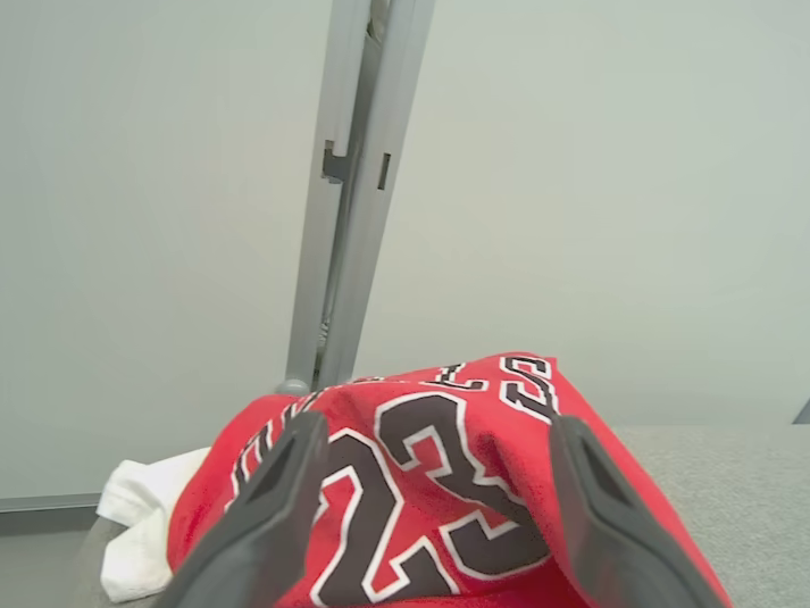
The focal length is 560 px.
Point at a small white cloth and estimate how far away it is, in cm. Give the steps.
Pixel: (142, 489)
Endpoints: (116, 601), (158, 462)
Size in the image = √((158 − 116)² + (601 − 462)²) = 145 px
True size ≈ 7.6 cm
Distance = focal length × true size ÷ size in the image = 560 × 7.6 ÷ 145 = 29.4 cm
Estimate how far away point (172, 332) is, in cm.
56.4
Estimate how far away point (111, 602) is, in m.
0.273
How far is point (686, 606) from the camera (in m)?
0.068
